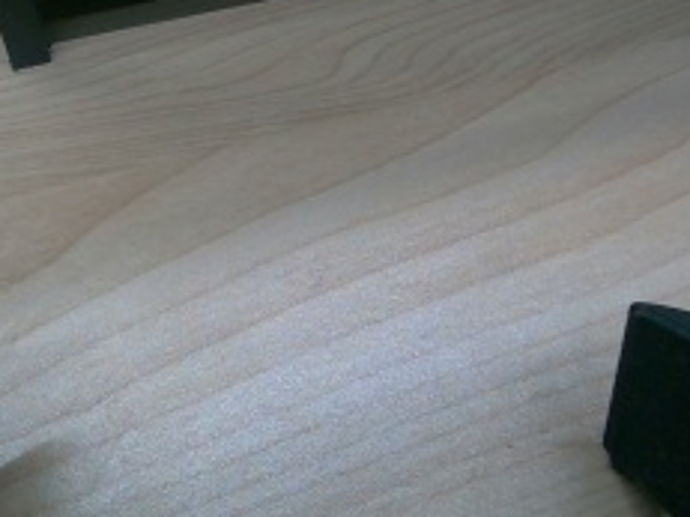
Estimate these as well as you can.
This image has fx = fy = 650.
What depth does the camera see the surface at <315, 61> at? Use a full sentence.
From the lens, the surface at <315, 61> is about 0.15 m away.

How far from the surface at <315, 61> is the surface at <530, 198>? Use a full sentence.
Measured point to point, the surface at <530, 198> and the surface at <315, 61> are 0.06 m apart.

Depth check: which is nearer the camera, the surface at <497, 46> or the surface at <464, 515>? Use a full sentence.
For the surface at <497, 46> versus the surface at <464, 515>, closer to the camera is the surface at <464, 515>.

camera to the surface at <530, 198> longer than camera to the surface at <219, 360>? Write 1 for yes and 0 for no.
1

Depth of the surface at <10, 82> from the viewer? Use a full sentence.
The estimated depth of the surface at <10, 82> from the camera is 0.13 m.

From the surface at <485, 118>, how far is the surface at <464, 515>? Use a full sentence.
The 3D distance between the surface at <485, 118> and the surface at <464, 515> comes to 0.08 m.

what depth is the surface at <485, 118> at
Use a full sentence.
Looking through the camera, the surface at <485, 118> is about 0.14 m away.

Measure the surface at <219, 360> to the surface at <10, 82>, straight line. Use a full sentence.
The estimated distance from the surface at <10, 82> to the surface at <219, 360> is 0.09 m.

